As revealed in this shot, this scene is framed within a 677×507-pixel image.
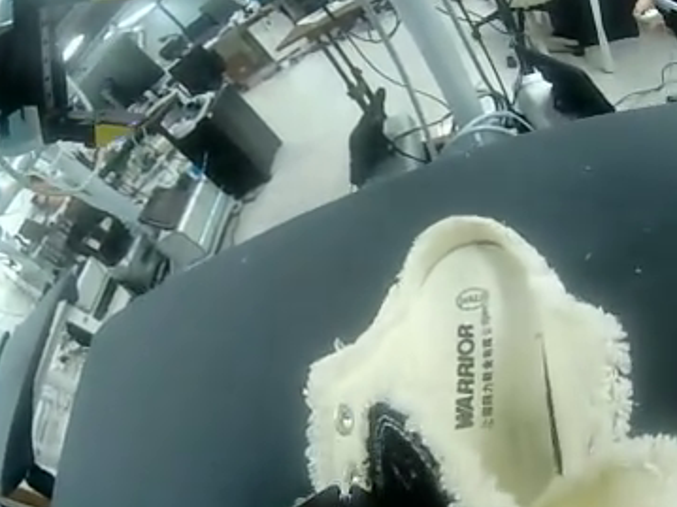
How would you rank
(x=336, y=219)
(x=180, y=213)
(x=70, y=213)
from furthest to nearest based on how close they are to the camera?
(x=70, y=213) → (x=180, y=213) → (x=336, y=219)

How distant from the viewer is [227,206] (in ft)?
6.890

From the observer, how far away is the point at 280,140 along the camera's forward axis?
8.060ft

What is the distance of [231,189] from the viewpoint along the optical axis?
2.191 metres

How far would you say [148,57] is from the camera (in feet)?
5.590

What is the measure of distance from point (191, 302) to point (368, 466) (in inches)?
13.56

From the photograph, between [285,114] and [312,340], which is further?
[285,114]

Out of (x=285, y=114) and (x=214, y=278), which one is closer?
(x=214, y=278)

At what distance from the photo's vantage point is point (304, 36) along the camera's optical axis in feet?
3.620

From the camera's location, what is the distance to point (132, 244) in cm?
211.5

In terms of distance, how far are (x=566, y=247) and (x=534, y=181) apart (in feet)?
0.206

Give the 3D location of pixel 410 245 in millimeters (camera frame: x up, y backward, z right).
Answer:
(6, -277, 50)

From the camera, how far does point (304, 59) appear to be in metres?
3.605

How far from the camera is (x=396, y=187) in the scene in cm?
32.7

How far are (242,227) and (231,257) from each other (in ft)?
5.465

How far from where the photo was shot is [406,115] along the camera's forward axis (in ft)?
4.103

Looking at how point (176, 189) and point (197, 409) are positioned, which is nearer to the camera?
point (197, 409)

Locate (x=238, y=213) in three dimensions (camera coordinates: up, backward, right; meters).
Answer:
(0.230, -2.146, -0.542)

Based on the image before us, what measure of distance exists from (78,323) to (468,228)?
123.5cm

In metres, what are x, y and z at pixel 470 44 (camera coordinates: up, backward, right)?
(0.571, -0.910, 0.334)

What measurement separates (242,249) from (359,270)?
0.164m

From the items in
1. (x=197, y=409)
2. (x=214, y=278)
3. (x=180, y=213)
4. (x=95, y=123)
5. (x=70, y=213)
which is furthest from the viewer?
(x=70, y=213)

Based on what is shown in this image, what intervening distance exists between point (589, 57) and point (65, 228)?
3681mm
